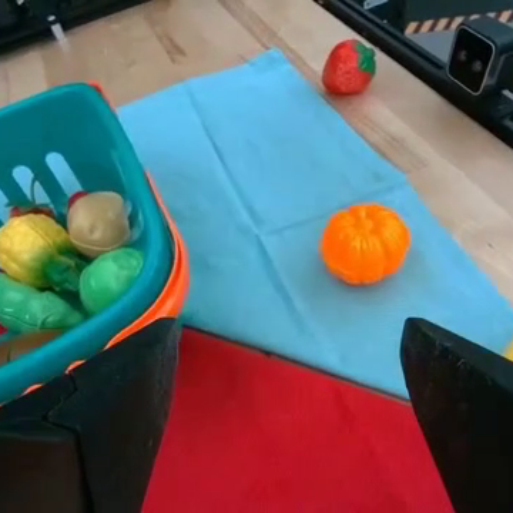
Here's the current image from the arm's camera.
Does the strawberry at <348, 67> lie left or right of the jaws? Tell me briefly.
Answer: To bring the tool in line with the strawberry at <348, 67>, nudge it right.
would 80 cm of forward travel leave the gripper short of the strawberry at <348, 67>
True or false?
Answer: false
